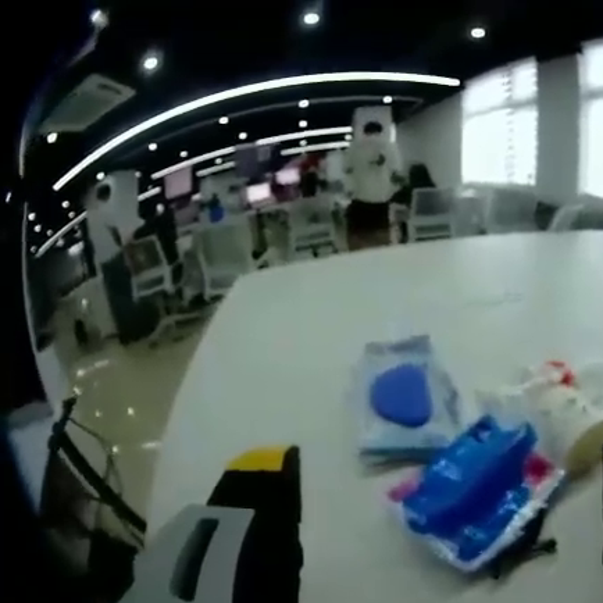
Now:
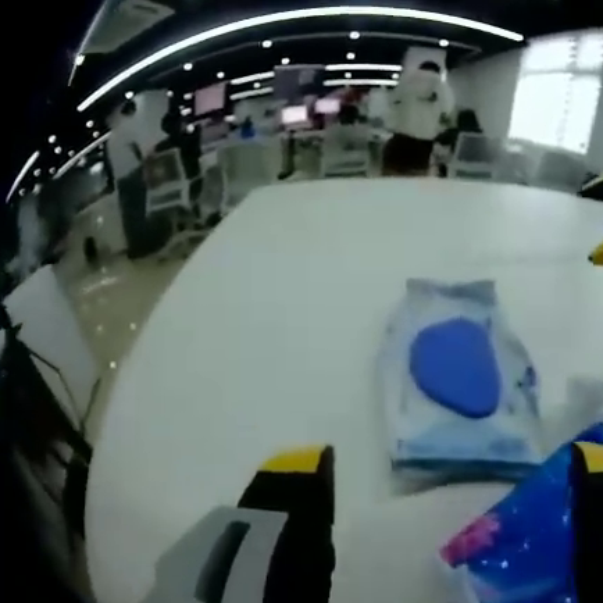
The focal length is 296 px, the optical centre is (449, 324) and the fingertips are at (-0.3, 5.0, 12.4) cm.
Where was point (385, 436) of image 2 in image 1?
[351, 446]
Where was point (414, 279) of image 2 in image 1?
[371, 343]
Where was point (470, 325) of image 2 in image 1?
[412, 368]
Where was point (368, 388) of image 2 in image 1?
[344, 417]
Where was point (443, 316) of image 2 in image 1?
[393, 364]
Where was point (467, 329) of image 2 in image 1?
[410, 371]
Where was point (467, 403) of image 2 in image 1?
[408, 418]
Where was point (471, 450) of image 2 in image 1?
[408, 443]
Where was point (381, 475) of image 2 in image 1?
[349, 472]
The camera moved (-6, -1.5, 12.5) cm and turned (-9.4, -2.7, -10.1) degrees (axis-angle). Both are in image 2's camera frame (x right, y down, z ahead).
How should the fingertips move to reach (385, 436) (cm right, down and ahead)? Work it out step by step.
Match in image 1: (351, 446)
Lens distortion: too large to triangulate
Estimated depth ≈ 19.4 cm
Right of the camera ≈ -4.5 cm
Down from the camera ≈ 7.9 cm
From the fingertips = (right, down, depth) − fingertips = (-4.5, 7.9, 19.4) − (-0.3, 5.0, 12.4) = (-4.2, 2.9, 7.0) cm
Between the fingers? no
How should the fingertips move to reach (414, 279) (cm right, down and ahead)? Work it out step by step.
Match in image 1: (371, 343)
Lens distortion: too large to triangulate
Estimated depth ≈ 32.5 cm
Right of the camera = (x − centre x) × depth / focal length = (414 − 449) × 32.5 / 296 = -3.8 cm
Down from the camera = (y − centre y) × depth / focal length = (279 − 324) × 32.5 / 296 = -4.9 cm
From the fingertips = (right, down, depth) − fingertips = (-3.8, -4.9, 32.5) − (-0.3, 5.0, 12.4) = (-3.5, -9.9, 20.1) cm
Between the fingers? no
